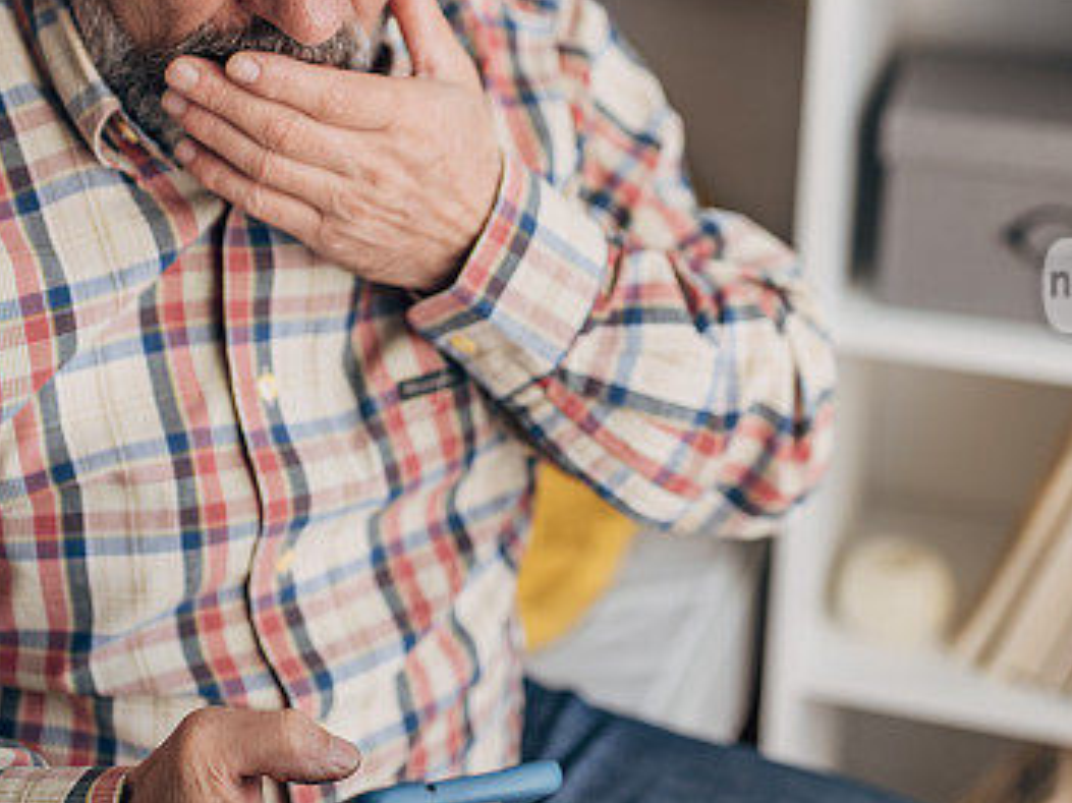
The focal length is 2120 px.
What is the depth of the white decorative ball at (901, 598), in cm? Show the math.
Opposite edges: (829, 591), (958, 591)
Physical size ≈ 10.0 cm
Size in pixels = 958 - 829 = 129 px
Depth = focal length · physical size / size in pixels = 2120 · 10.0 / 129 = 164.3 cm
